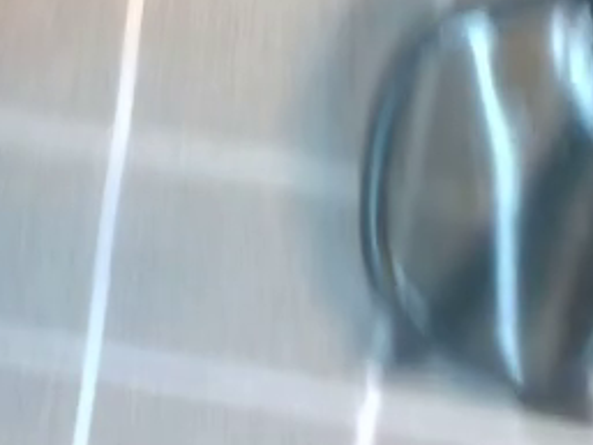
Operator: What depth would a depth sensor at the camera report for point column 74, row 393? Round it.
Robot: 9 inches.
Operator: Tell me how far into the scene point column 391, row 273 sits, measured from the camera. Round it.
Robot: 9 inches.
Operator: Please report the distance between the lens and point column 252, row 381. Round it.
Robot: 9 inches.
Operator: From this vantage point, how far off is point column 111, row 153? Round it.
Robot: 9 inches.
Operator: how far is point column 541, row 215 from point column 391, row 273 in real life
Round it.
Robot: 1 inch.
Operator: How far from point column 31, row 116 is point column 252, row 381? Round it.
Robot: 2 inches.
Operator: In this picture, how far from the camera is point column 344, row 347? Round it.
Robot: 9 inches.
